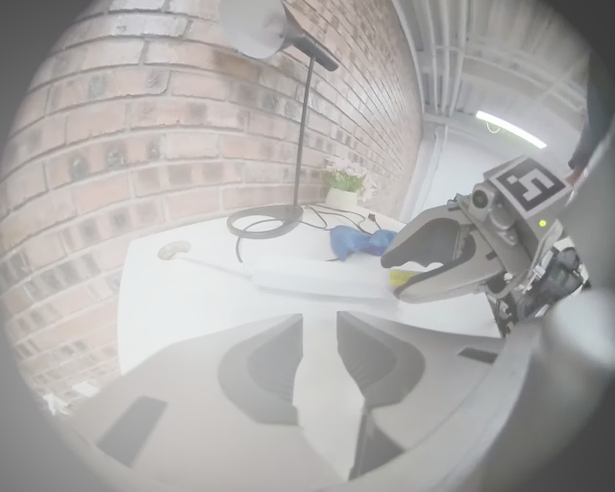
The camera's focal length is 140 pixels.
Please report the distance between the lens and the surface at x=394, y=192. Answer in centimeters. 173.9 centimetres.
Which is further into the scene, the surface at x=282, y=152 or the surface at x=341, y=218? The surface at x=341, y=218.
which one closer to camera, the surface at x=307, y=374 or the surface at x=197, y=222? The surface at x=307, y=374.
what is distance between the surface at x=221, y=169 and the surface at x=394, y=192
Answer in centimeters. 196.1 centimetres.
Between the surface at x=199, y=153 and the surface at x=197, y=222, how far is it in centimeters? 14.8 centimetres.
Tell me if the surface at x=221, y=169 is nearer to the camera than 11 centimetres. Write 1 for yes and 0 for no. 0
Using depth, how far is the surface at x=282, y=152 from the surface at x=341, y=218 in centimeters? 26.8 centimetres.
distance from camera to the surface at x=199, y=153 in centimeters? 21.3 centimetres.
